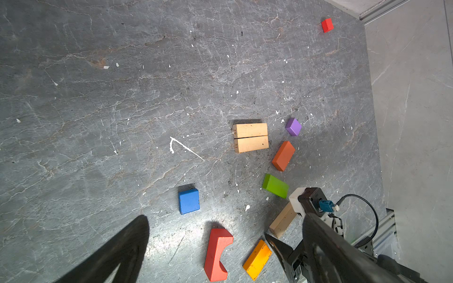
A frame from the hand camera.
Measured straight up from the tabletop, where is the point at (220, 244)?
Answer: 1.1 in
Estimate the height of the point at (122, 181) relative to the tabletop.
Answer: 0.0 in
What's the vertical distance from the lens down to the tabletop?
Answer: 10.6 in
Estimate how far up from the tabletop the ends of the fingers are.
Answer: 7.2 in
